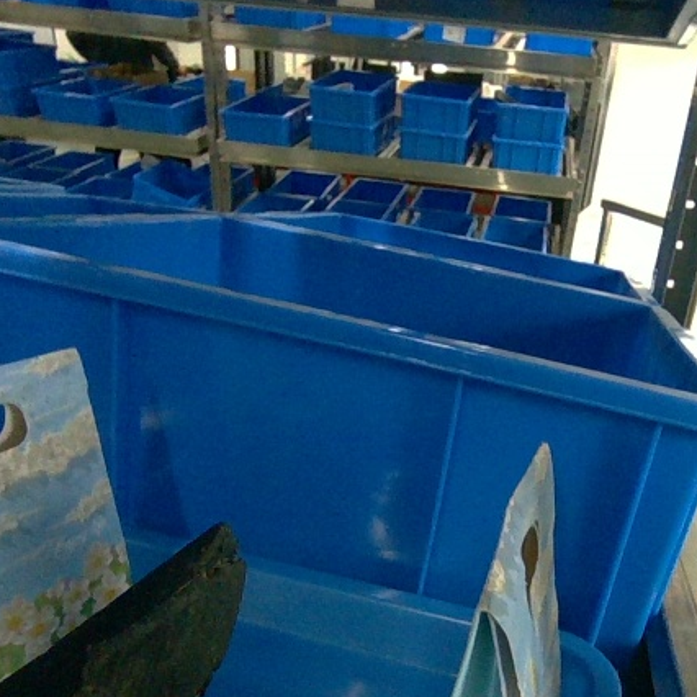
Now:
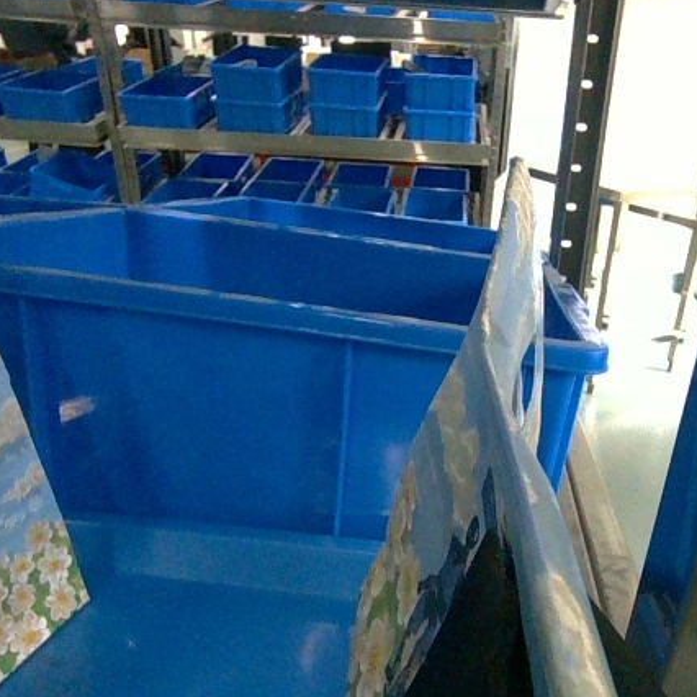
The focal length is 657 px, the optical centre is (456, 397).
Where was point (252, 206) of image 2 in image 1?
[344, 223]
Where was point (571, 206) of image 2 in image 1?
[679, 245]
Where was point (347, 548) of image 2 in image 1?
[432, 612]
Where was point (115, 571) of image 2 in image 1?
hidden
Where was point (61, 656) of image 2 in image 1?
out of view
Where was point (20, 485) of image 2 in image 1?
[85, 503]
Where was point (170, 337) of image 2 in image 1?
[261, 355]
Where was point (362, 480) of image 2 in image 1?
[455, 533]
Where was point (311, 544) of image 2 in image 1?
[390, 598]
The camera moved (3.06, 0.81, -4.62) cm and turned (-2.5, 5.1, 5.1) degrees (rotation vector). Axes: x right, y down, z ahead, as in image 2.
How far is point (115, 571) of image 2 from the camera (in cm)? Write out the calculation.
Same point in image 1: hidden, so can't triangulate
Depth: about 40.0 cm
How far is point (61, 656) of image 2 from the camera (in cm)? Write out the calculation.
Same point in image 1: out of view, so can't triangulate
Depth: about 33.5 cm
